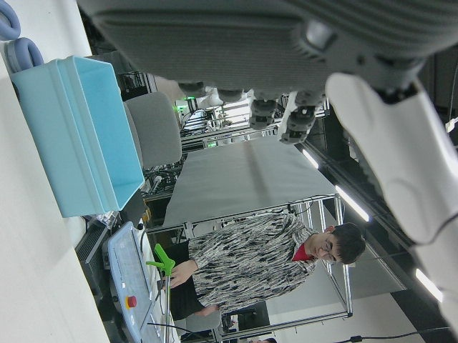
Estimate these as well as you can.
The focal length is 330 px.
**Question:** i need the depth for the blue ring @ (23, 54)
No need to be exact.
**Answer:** Approximately 72 centimetres

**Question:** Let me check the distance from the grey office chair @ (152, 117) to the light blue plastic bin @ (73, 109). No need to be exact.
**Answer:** Approximately 125 centimetres

